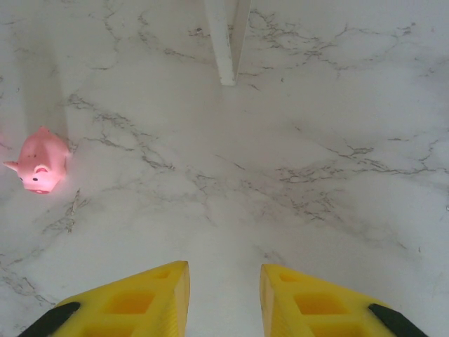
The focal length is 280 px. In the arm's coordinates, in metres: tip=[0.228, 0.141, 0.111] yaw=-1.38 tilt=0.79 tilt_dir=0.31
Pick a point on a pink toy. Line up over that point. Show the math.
Pink toy: pixel (41, 162)
Spot straight below the gripper: (244, 274)
Gap right in the picture ≈ -0.147 m
Gap up in the picture ≈ 0.076 m
Picture right, in the arm's axes = (cos(yaw), sin(yaw)) = (cos(-1.38), sin(-1.38)) = (0.190, -0.982)
Picture up, in the arm's axes = (-sin(yaw), cos(yaw)) = (0.982, 0.190)
Move = gap right × picture right + gap up × picture up = -0.147 × (0.190, -0.982) + 0.076 × (0.982, 0.190) = (0.047, 0.159) m
Goal = tip + move = (0.228, 0.141) + (0.047, 0.159) = (0.275, 0.300) m
Length of the move = √(0.047² + 0.159²) = 0.166 m
Lined up to begin with (within 0.02 m)? 0.166 ≥ 0.02, so no
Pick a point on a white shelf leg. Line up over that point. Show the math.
White shelf leg: pixel (225, 42)
Spot straight below the gripper: (244, 274)
Gap right in the picture ≈ -0.006 m
Gap up in the picture ≈ 0.144 m
Picture right, in the arm's axes = (cos(yaw), sin(yaw)) = (cos(-1.38), sin(-1.38)) = (0.190, -0.982)
Picture up, in the arm's axes = (-sin(yaw), cos(yaw)) = (0.982, 0.190)
Move = gap right × picture right + gap up × picture up = -0.006 × (0.190, -0.982) + 0.144 × (0.982, 0.190) = (0.140, 0.033) m
Goal = tip + move = (0.228, 0.141) + (0.140, 0.033) = (0.368, 0.174) m
Length of the move = √(0.140² + 0.033²) = 0.144 m
Lined up to begin with (within 0.02 m)? 0.144 ≥ 0.02, so no
